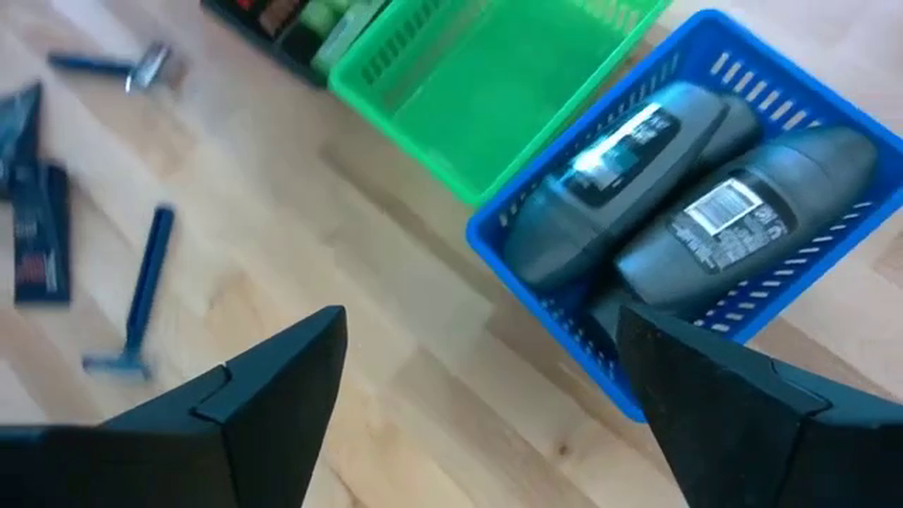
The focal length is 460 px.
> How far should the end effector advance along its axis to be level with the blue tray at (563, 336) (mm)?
73 millimetres from the fingertips.
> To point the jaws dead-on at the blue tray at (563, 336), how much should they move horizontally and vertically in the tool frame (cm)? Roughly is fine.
Move the gripper 4 centimetres to the right and 4 centimetres down.
